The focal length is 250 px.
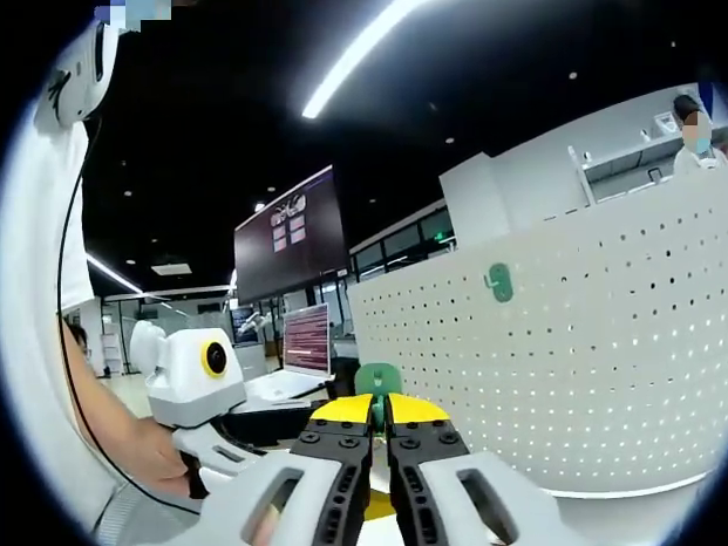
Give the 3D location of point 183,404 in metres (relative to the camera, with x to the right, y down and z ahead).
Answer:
(-0.110, 0.078, 0.104)

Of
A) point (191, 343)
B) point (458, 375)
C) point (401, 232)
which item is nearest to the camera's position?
point (191, 343)

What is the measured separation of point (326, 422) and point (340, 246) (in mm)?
623

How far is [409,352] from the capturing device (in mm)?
392

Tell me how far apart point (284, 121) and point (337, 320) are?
13.227ft

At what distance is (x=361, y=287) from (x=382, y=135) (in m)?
2.346

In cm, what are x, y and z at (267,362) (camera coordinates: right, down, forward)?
(-171.9, 157.6, 397.1)

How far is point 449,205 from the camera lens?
2926 mm

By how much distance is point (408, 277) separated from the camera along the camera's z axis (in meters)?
0.385

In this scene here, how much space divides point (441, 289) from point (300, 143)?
95.80 inches

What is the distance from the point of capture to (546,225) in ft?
0.677

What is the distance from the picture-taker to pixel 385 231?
457.1cm

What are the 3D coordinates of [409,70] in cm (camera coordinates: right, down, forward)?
(34.8, -166.5, 150.8)

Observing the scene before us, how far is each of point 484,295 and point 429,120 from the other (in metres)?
2.452

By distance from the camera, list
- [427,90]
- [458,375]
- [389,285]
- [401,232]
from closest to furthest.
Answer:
[458,375] → [389,285] → [427,90] → [401,232]

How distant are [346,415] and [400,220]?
14.208 ft

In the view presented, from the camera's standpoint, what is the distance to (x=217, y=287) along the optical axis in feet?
16.324

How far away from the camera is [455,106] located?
1.883 meters

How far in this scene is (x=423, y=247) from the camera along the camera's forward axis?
13.159 feet

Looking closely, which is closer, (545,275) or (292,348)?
(545,275)

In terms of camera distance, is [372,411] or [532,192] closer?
[372,411]

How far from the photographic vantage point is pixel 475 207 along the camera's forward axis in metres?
2.622
